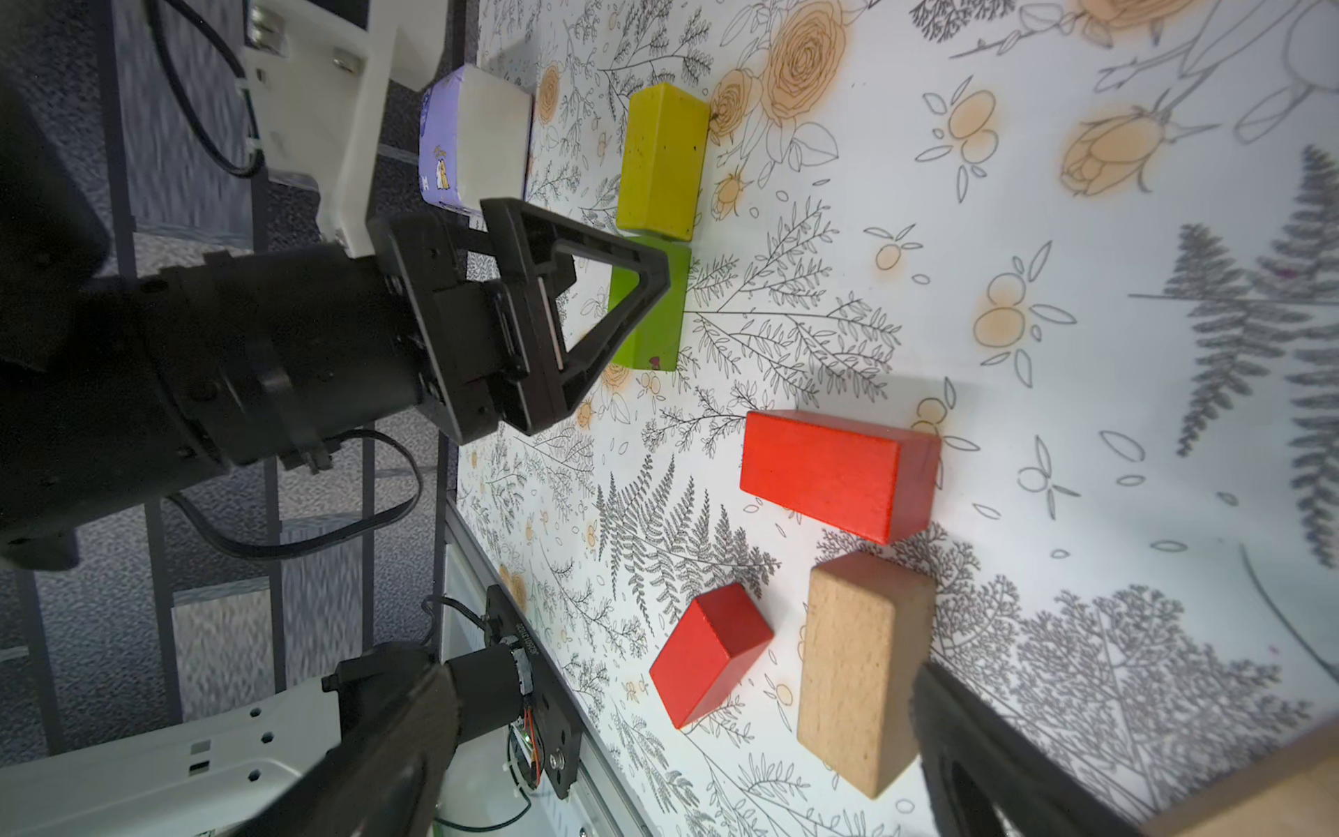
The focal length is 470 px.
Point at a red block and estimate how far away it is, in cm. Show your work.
Pixel: (848, 472)
Edge pixels: (743, 459), (933, 493)
Span in the image = √((933 − 743)² + (493 − 459)²) = 193 px
True span ≈ 6.3 cm
Distance from the camera = focal length × true span / span in the image = 470 × 6.3 / 193 = 15.3 cm
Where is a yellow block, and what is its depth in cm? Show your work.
Pixel: (667, 117)
Edge pixels: (624, 156), (702, 165)
Span in the image = √((702 − 624)² + (165 − 156)²) = 79 px
True span ≈ 3.9 cm
Distance from the camera = focal length × true span / span in the image = 470 × 3.9 / 79 = 23.2 cm
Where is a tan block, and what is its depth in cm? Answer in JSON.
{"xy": [872, 602], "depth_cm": 14.0}
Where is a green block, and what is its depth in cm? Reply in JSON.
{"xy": [648, 350], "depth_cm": 24.2}
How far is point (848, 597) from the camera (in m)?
0.146
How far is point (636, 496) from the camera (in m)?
0.286
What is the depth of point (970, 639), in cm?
14.6
